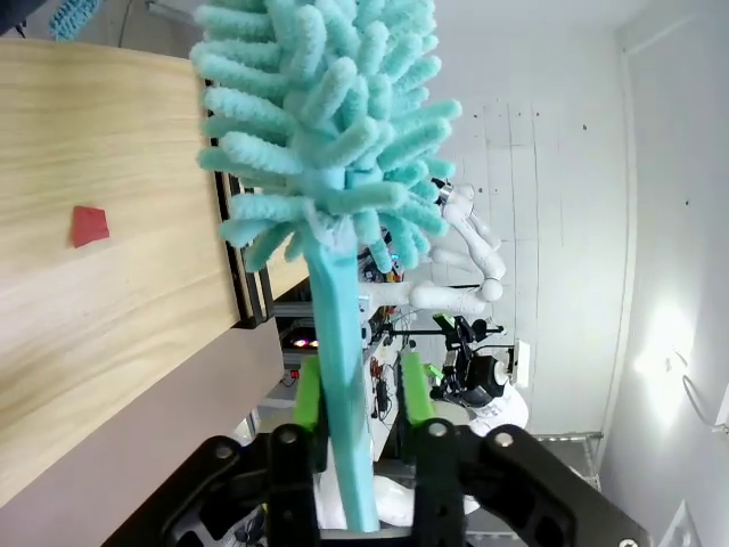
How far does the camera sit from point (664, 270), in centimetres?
247.4
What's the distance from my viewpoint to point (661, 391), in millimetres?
2466
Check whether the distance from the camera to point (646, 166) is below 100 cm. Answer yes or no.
no
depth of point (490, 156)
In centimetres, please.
309.9
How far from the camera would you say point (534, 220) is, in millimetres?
3158
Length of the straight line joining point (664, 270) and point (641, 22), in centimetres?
188.8
